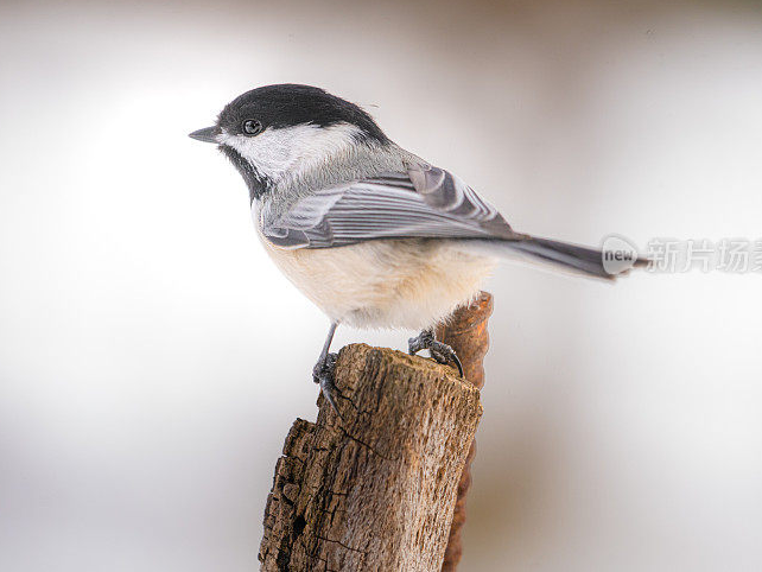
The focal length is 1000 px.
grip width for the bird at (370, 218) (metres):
0.064
